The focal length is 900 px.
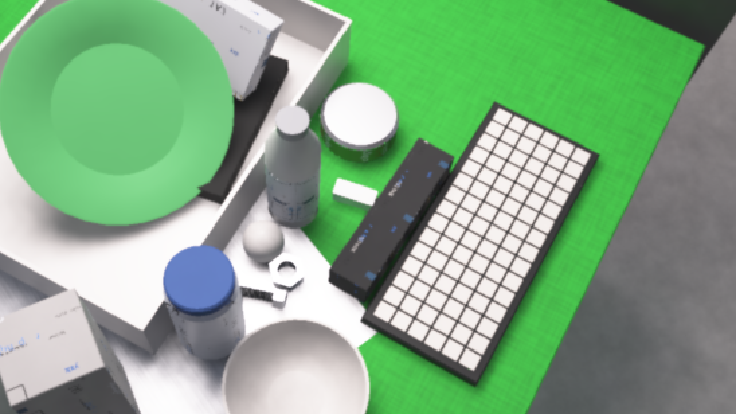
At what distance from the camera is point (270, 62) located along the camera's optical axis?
1.00 m

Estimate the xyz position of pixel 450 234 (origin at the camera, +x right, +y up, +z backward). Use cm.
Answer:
(8.5, -2.8, -92.9)

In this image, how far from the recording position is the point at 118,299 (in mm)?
887

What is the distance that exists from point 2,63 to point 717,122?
57.93 inches

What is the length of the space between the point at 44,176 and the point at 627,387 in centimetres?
114.9

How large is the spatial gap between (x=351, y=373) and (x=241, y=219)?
0.20 metres

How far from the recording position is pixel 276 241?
2.920 feet

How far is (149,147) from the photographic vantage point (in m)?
0.91

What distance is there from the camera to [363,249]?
0.89 metres

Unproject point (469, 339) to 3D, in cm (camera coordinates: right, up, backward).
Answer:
(10.0, -13.0, -88.3)

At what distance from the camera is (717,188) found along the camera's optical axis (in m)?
1.83

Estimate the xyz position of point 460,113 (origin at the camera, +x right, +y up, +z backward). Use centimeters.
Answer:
(10.3, 10.5, -101.7)

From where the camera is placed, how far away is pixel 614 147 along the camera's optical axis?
1.01 meters

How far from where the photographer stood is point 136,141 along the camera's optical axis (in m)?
0.91

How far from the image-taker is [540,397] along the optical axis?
63.31 inches

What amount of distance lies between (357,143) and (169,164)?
0.646 ft
